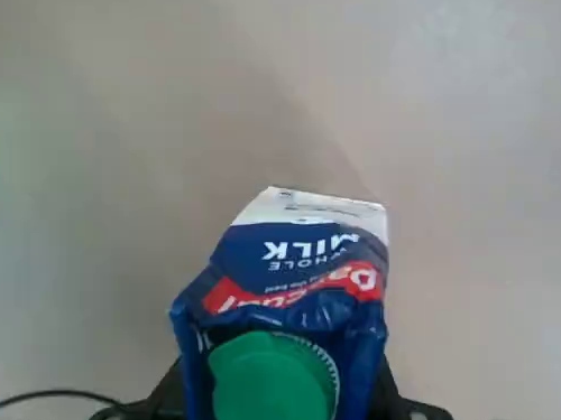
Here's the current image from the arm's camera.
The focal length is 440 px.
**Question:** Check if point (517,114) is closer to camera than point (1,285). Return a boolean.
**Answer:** True

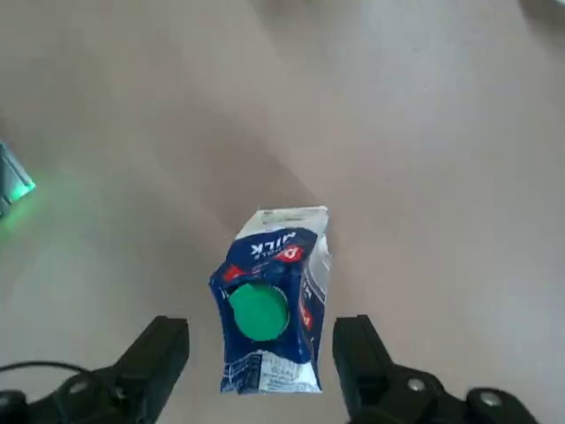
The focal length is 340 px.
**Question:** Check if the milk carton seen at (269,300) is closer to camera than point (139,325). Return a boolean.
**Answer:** True

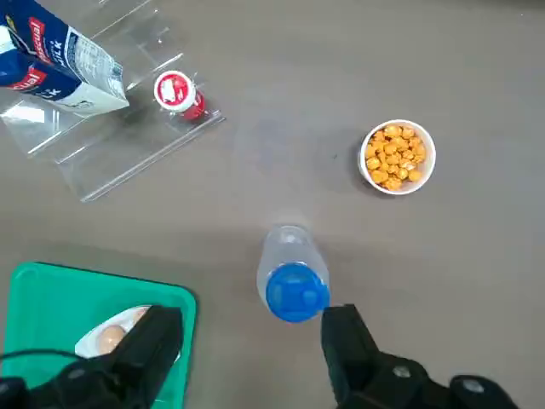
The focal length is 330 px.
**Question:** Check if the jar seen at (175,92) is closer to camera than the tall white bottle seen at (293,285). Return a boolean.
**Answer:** False

